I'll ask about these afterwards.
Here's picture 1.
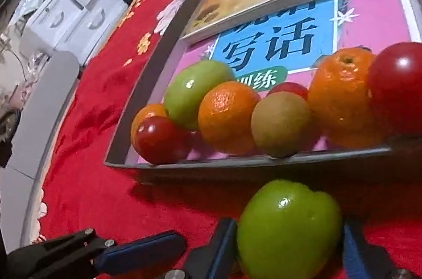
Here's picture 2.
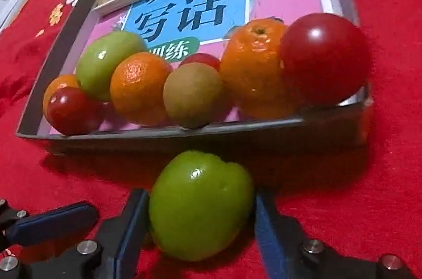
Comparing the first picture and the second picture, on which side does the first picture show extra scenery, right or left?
left
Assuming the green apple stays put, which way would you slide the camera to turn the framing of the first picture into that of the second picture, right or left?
right
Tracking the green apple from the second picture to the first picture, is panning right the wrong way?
no
